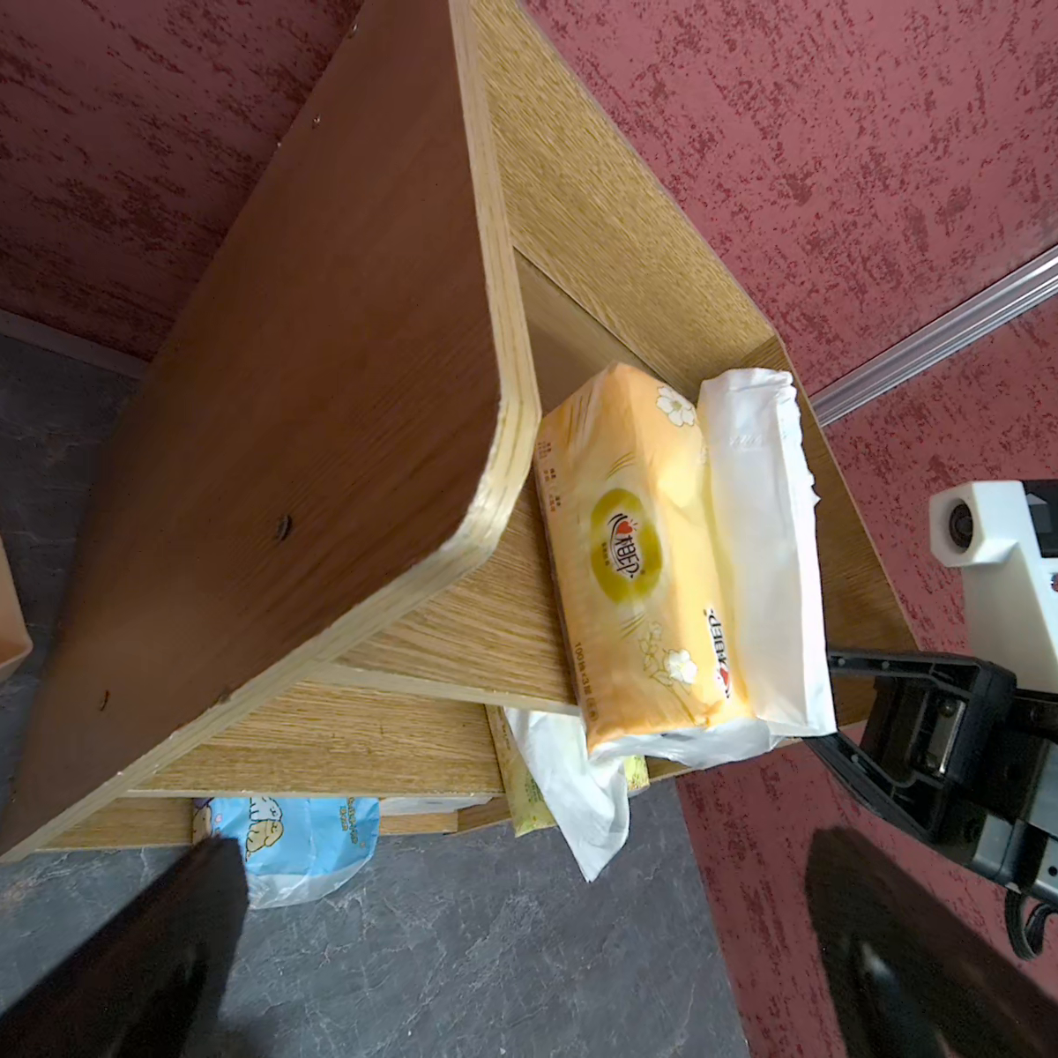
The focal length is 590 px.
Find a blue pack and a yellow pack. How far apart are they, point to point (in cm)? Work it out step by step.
Blue pack: pixel (308, 839), depth: about 37.6 cm
Yellow pack: pixel (619, 446), depth: about 21.4 cm
Offset in the image plane: about 27.4 cm
Depth offset = 37.6 - 21.4 = 16.2 cm
Distance = sqrt(offset in the image plane^2 + depth offset^2) = sqrt(27.4^2 + 16.2^2) = 31.8 cm
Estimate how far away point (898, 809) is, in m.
0.215
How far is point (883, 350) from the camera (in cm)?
77.8
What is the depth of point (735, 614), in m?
0.208
